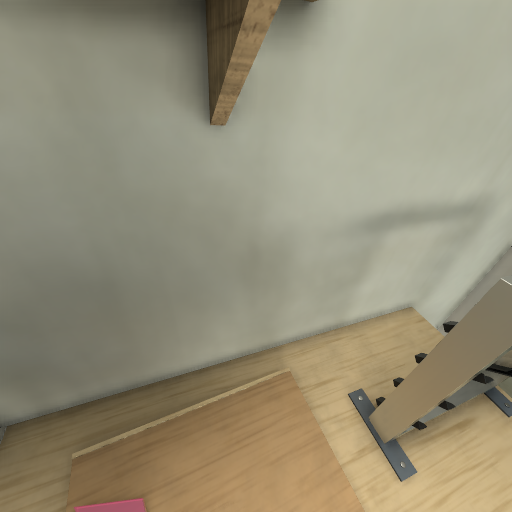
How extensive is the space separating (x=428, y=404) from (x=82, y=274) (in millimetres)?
557

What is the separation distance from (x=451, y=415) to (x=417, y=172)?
1.792 ft

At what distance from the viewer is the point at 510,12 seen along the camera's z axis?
0.318m

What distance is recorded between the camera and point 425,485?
44.3 cm

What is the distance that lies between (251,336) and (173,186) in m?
0.406

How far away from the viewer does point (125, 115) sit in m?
0.245

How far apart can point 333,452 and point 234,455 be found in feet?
0.641

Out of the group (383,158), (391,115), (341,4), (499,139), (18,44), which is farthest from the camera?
(499,139)

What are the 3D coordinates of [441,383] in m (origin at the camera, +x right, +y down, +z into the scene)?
(0.273, 0.188, 0.351)

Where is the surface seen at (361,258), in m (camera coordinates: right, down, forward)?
(0.239, 0.006, 0.540)

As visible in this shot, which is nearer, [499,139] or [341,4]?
[341,4]

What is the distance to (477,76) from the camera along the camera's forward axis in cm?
36.0

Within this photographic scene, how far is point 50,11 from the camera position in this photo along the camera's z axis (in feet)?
0.624

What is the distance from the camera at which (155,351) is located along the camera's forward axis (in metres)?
0.488

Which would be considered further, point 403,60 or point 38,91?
point 403,60

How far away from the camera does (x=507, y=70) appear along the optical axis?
0.372 metres

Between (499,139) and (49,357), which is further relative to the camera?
(499,139)

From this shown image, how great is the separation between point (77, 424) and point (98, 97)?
0.584m

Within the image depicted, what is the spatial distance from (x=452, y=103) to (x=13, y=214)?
2.024 feet

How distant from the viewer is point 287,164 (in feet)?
1.115

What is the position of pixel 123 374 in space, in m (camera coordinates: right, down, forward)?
(-0.276, 0.247, 0.497)

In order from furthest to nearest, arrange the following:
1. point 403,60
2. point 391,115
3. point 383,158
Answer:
point 383,158
point 391,115
point 403,60

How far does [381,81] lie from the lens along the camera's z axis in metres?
0.315
